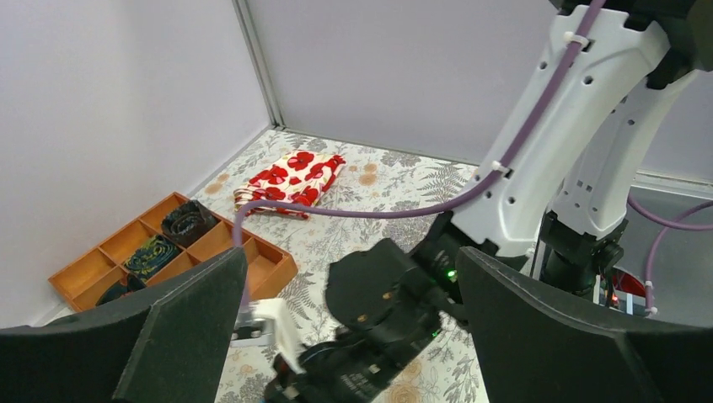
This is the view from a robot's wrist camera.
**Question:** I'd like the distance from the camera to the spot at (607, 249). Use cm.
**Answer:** 42.6 cm

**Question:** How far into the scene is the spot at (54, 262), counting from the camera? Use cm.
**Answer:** 62.9 cm

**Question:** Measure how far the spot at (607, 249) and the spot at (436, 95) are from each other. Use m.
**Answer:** 0.465 m

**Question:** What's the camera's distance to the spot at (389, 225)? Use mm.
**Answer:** 668 mm

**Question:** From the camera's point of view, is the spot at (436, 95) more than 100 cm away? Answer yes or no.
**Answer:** no

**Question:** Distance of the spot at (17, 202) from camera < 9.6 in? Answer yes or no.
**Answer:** no

